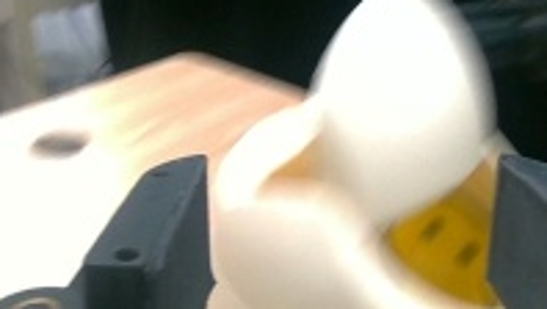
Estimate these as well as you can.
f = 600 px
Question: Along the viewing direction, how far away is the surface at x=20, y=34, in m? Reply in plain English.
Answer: Approximately 1.63 m.

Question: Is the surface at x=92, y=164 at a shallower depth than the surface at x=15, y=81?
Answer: yep

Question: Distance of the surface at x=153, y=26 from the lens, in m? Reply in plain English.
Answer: Estimated at 1.56 m.

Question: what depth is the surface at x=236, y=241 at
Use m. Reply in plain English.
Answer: Roughly 0.19 m from the viewpoint.

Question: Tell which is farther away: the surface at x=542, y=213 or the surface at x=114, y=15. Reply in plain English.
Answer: The surface at x=114, y=15 sits farther back.

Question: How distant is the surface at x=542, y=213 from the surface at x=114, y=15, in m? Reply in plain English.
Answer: Roughly 1.57 m in a straight line.

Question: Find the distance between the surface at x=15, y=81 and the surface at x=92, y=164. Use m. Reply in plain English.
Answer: approx 1.30 m

